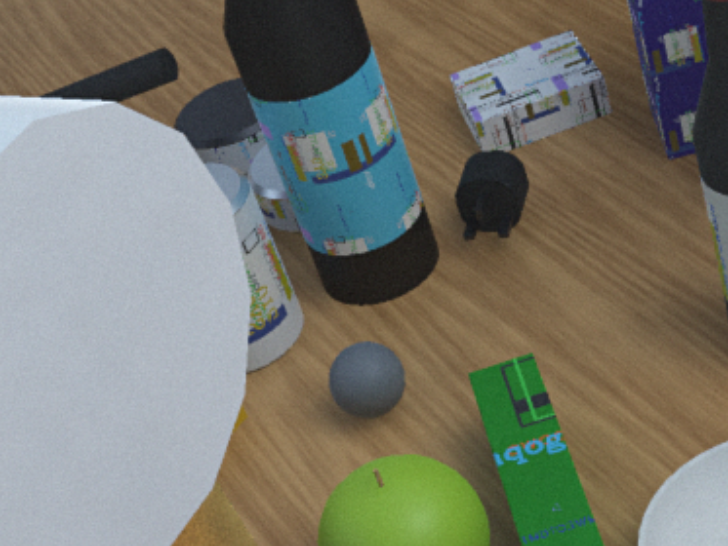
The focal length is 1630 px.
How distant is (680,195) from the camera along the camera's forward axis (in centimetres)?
98.8

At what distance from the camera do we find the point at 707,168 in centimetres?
78.6

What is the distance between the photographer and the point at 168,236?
35.6 centimetres

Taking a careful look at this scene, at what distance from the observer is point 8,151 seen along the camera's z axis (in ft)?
1.027

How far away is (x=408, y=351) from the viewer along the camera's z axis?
3.108ft

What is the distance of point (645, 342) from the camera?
89.5 centimetres

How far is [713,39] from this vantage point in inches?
29.55

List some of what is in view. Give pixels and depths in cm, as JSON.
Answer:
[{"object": "bottle", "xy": [315, 82], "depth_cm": 89.9}, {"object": "charger", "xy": [492, 194], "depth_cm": 99.4}, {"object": "box", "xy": [557, 529], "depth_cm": 74.2}, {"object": "ball", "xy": [367, 379], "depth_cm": 88.3}]

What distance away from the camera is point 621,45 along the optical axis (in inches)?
44.86
